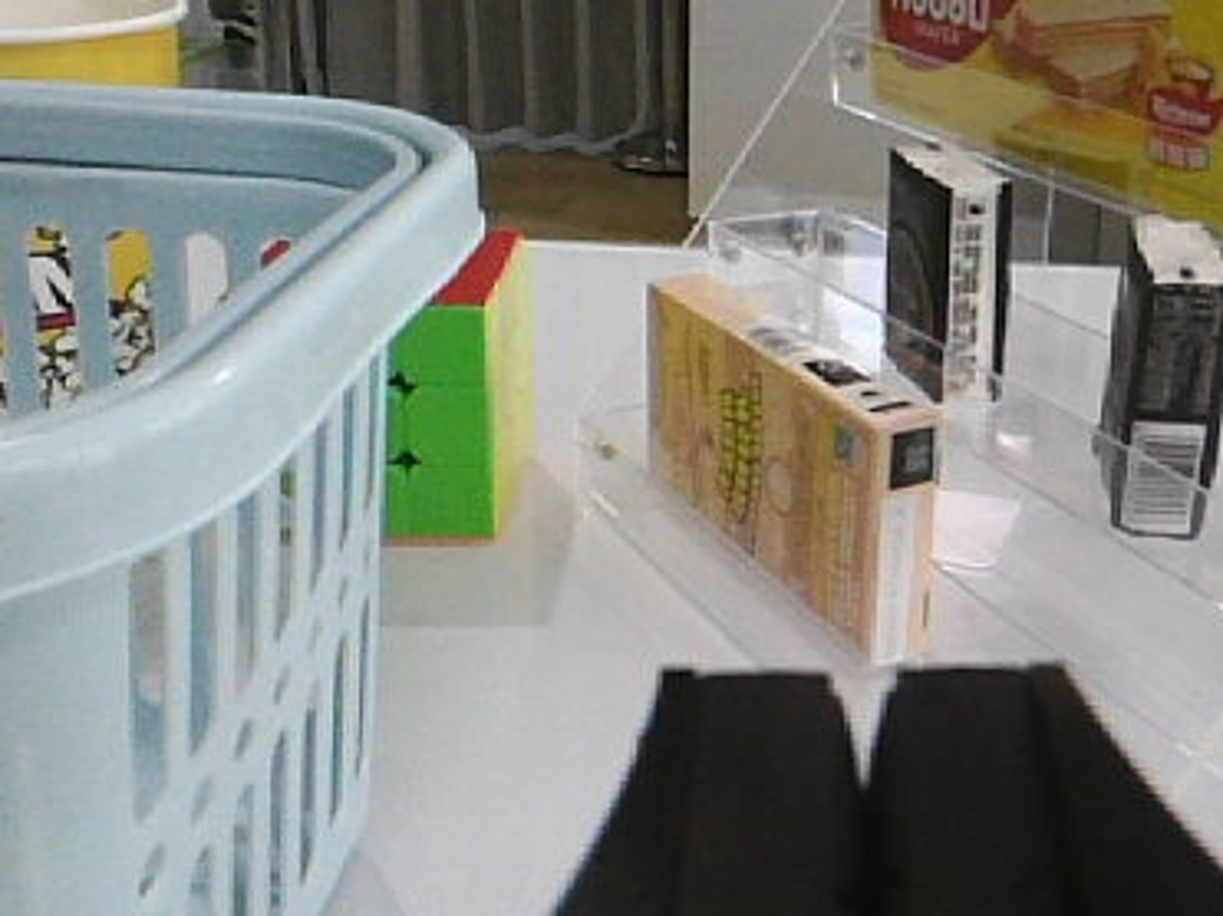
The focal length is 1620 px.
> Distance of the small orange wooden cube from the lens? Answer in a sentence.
I can't answer that: there isn't a small orange wooden cube in the photo.
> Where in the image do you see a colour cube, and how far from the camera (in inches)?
column 453, row 393, 21.9 in
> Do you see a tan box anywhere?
yep
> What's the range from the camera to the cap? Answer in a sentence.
I don't see the cap anywhere in the frame.
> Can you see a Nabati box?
yep
